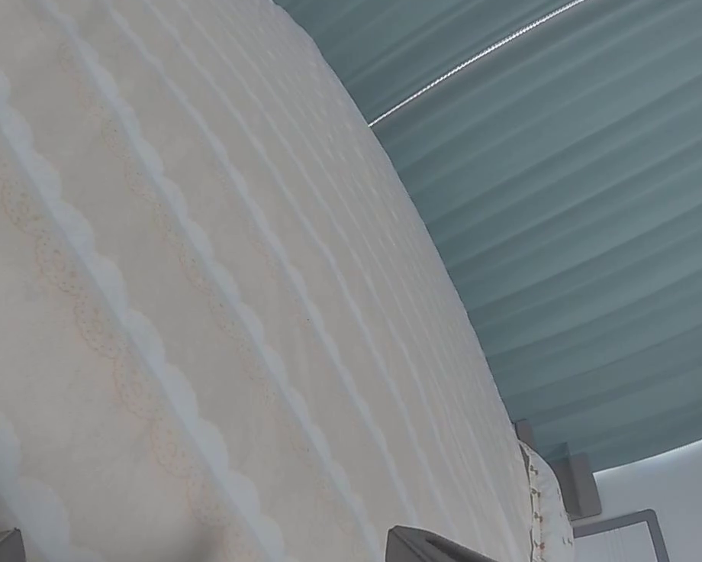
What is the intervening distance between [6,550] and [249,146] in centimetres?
33.4

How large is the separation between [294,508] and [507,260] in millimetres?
1463

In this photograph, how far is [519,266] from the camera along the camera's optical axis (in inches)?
59.28

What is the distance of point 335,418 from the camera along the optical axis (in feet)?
0.864

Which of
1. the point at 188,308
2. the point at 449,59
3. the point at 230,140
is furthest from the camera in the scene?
the point at 449,59

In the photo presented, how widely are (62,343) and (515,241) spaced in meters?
1.545

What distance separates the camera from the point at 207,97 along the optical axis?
0.310 m

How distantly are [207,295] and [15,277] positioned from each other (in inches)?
3.98

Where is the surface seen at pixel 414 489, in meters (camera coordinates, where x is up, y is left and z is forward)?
(-0.186, -0.069, 0.349)

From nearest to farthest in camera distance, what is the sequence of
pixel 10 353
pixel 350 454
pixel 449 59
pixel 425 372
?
pixel 10 353 → pixel 350 454 → pixel 425 372 → pixel 449 59

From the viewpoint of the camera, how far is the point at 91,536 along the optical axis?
0.301 ft

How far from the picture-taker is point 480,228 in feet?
4.923

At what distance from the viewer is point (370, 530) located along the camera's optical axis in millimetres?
250

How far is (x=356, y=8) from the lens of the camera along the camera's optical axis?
1358 millimetres

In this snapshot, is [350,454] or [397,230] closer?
[350,454]

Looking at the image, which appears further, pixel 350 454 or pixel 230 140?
pixel 230 140

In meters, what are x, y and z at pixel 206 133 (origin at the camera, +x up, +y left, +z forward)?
(0.113, 0.100, 0.276)

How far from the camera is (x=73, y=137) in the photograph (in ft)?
0.520

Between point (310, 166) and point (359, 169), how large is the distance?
0.273 metres

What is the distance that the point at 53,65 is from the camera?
16.5cm

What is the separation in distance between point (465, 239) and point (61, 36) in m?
1.462

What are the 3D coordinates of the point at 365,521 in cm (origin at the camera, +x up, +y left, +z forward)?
(-16.1, -1.9, 24.9)

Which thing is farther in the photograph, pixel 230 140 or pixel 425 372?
pixel 425 372
